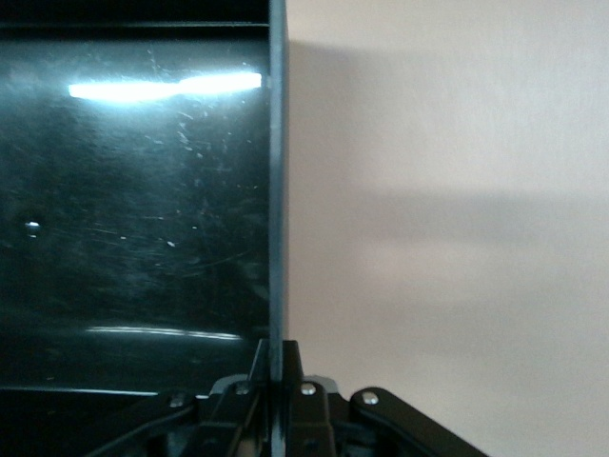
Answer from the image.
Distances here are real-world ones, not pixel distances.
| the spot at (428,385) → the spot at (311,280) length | 11.4 cm. |
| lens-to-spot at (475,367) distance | 25.3 cm. |
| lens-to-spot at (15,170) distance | 21.5 cm. |
